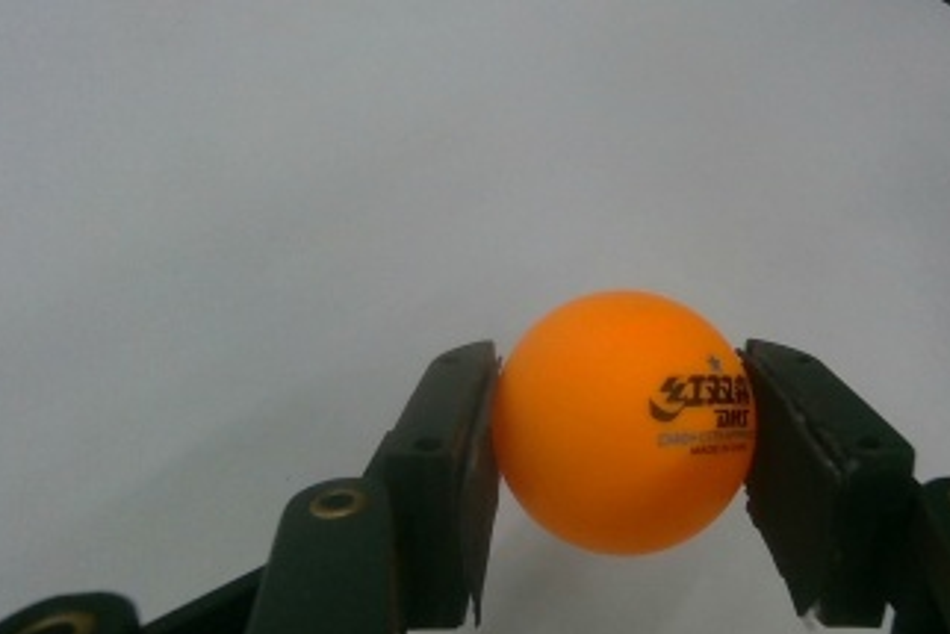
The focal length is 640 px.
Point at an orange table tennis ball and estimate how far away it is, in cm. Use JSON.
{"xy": [623, 420], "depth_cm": 7.0}
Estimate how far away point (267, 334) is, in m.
0.163
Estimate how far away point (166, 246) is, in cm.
17.0
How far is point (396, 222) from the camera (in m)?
0.192
